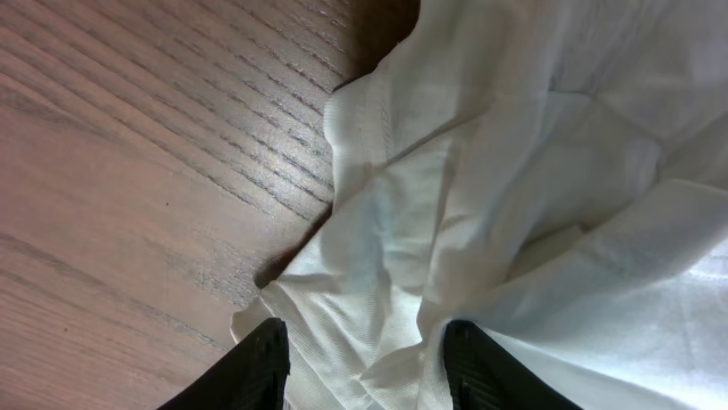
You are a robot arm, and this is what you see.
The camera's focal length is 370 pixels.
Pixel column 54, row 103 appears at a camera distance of 119 mm.
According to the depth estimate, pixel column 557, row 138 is 103 mm from the camera.
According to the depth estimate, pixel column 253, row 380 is 69 mm from the camera.
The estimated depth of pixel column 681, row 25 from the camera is 94 mm.
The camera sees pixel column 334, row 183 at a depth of 125 mm.
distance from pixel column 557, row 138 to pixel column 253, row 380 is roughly 97 mm
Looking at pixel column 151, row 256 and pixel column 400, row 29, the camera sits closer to pixel column 400, row 29.
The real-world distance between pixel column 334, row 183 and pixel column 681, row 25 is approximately 104 mm.
